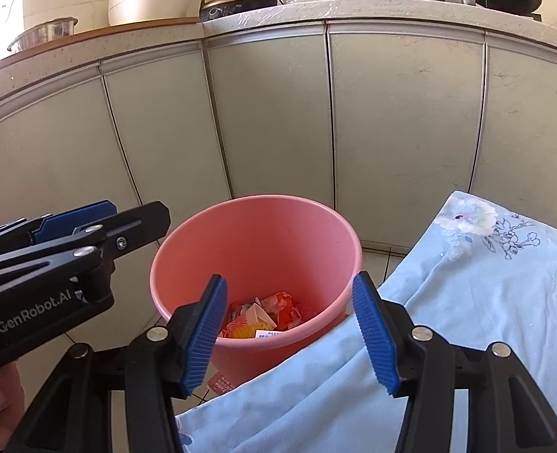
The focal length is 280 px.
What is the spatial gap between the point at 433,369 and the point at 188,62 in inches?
33.13

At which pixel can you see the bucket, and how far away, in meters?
(256,243), 0.401 meters

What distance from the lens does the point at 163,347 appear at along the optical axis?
0.244 feet

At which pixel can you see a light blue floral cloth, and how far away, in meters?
(496, 317), 0.188 meters

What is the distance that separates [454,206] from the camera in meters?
0.313

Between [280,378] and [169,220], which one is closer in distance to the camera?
[169,220]

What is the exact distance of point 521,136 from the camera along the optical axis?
1.594 ft

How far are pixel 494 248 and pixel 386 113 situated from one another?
19.35 inches

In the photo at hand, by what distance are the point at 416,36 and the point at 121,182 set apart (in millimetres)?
757

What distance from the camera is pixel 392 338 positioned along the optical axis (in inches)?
3.03

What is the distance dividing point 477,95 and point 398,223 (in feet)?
1.443

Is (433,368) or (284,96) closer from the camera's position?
(433,368)

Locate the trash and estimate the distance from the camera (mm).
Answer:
(266, 312), 407 mm

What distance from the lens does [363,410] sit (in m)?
0.158

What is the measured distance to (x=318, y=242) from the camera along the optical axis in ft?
1.184

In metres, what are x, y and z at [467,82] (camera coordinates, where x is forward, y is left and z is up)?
(0.490, -0.438, 0.327)

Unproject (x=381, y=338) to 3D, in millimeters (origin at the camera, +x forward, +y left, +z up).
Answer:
(82, -33, -37)

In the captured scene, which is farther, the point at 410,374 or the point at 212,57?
the point at 212,57

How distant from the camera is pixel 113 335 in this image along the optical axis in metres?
0.603

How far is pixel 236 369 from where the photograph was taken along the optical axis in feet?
0.849
